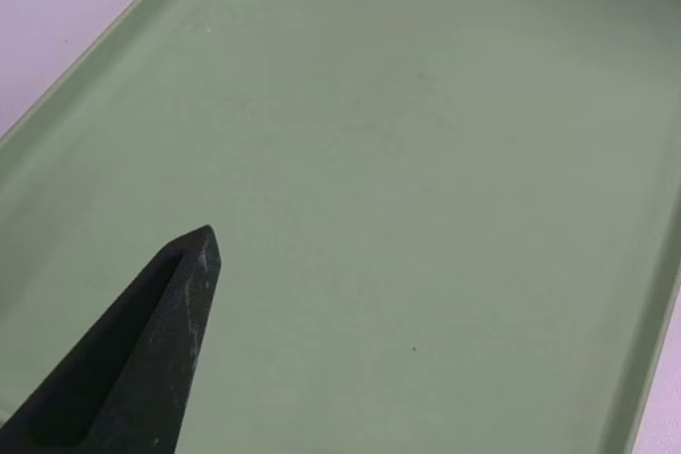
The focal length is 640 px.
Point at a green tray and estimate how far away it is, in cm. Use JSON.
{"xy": [403, 90], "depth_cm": 30.2}
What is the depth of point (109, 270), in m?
0.248
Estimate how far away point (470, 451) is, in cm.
23.5
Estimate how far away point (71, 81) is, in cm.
27.5
